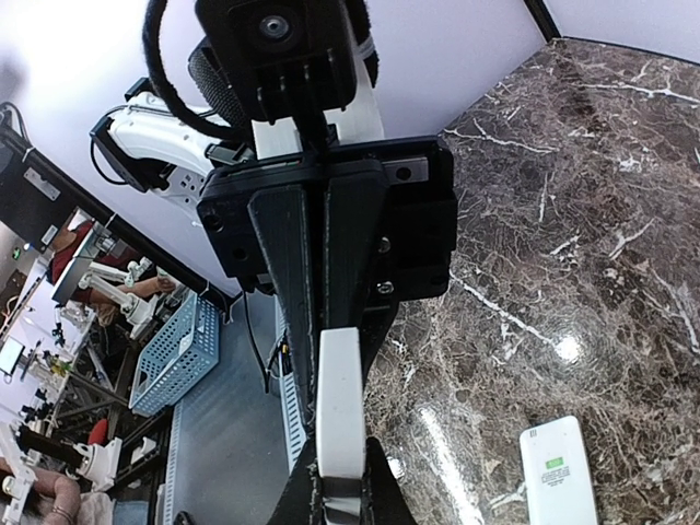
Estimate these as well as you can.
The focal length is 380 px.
Given pixel (349, 132) and pixel (380, 412), return the one farther from the camera.
pixel (380, 412)

Which is nearer to us in this shot, pixel (515, 226) or pixel (634, 229)?
pixel (634, 229)

Kindly provide the distance between pixel (634, 229) and pixel (380, 412).
~36 centimeters

Find the depth of pixel (313, 513).
~6 centimeters

Please report the distance between the lens and pixel (473, 343).
~39 centimeters

What's the distance from my viewpoint to pixel (323, 141)?
~13 centimeters

How far would I have to move to get from pixel (473, 343) to pixel (515, 226) in a straight line?
~16 centimeters

How distant is pixel (323, 141) from pixel (313, 513)?
~12 centimeters

